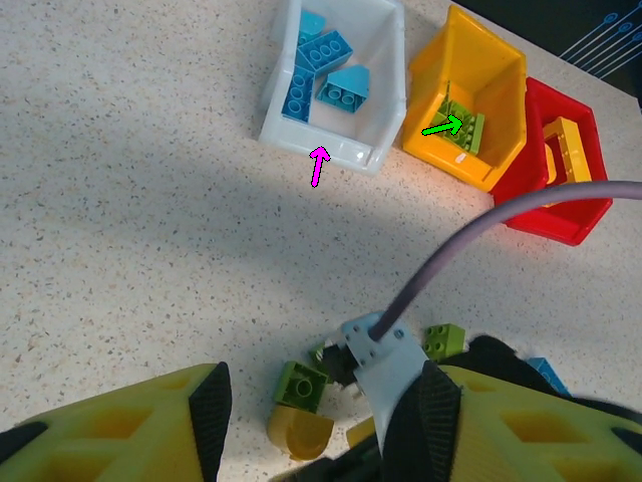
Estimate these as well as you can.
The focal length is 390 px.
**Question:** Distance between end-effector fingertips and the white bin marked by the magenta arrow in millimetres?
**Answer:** Something like 291 mm.

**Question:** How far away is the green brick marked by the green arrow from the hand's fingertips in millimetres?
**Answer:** Roughly 442 mm.

